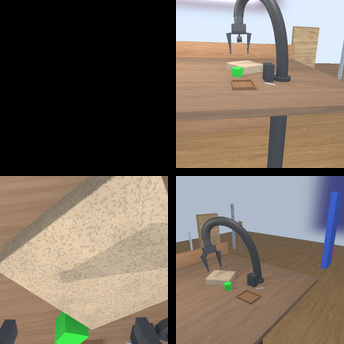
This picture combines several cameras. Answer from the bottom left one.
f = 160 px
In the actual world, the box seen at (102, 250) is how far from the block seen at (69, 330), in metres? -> 0.167m
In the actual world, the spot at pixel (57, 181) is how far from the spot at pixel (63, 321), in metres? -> 0.219m
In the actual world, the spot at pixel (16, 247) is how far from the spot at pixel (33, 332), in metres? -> 0.254m
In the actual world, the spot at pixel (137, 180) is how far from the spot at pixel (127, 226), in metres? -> 0.036m
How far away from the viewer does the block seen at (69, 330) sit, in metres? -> 0.261m
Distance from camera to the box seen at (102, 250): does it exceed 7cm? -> yep
